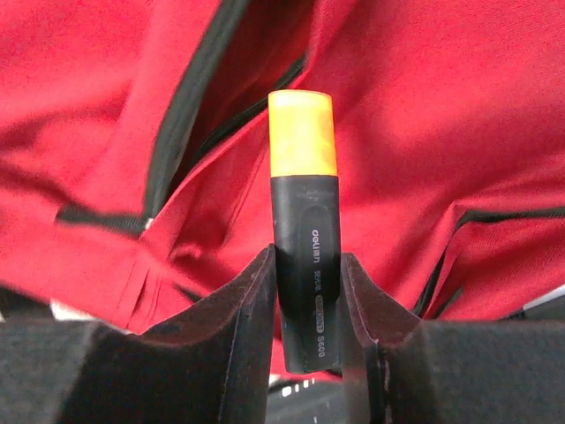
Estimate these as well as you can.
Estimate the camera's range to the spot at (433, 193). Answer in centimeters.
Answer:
19.7 cm
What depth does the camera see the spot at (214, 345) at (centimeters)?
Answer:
6.4 cm
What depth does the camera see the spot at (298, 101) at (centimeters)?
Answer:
14.2 cm
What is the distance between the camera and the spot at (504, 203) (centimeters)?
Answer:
18.2 cm
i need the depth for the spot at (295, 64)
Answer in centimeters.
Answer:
18.0 cm
